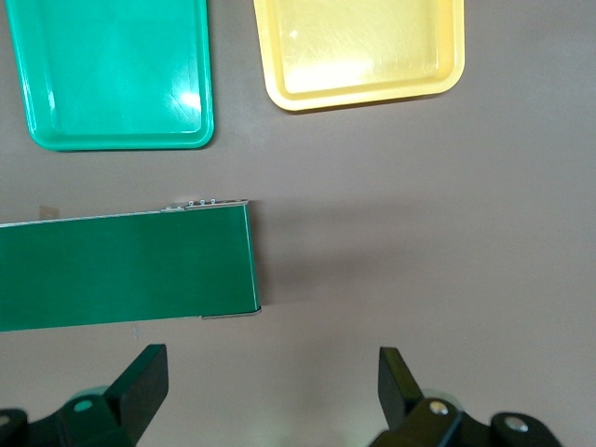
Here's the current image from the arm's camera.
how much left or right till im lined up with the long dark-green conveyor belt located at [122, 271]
left by 226 mm

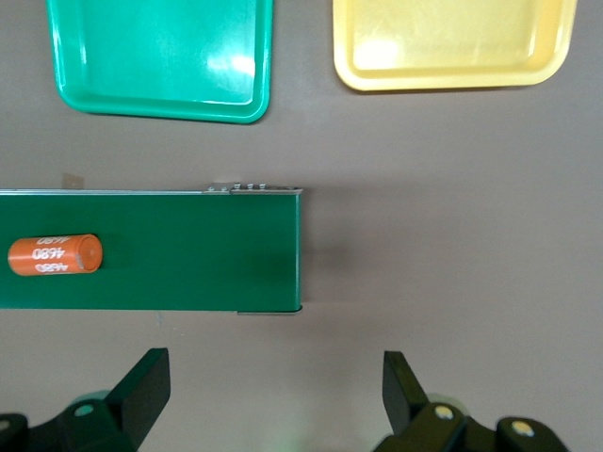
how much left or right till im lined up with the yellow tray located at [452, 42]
right by 191 mm

